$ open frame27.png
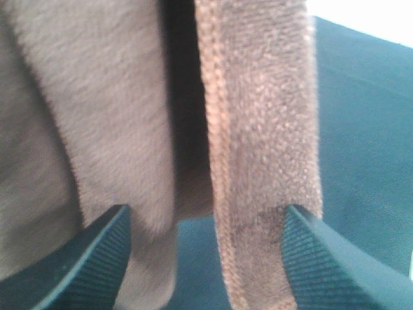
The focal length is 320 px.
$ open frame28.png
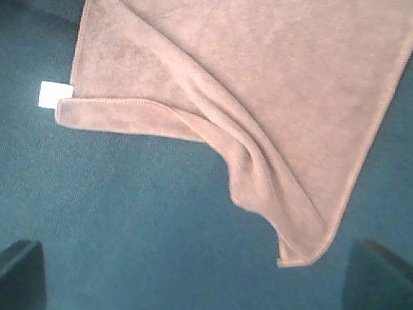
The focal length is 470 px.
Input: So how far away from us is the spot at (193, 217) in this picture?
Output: 46.0 cm
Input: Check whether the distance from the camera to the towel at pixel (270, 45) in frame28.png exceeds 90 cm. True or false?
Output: false
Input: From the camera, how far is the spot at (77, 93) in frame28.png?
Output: 50.7 cm
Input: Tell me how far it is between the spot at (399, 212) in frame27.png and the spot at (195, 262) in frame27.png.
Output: 27.1 cm
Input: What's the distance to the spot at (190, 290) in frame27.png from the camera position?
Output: 33.8 cm
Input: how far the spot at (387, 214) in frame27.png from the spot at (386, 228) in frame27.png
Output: 2.0 cm
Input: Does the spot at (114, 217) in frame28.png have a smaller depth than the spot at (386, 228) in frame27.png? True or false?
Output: false
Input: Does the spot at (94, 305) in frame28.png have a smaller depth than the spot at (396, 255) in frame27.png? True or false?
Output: false
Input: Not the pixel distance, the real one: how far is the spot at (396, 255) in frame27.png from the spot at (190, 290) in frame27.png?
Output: 24.5 cm
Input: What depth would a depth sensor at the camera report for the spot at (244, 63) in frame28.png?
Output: 47.2 cm
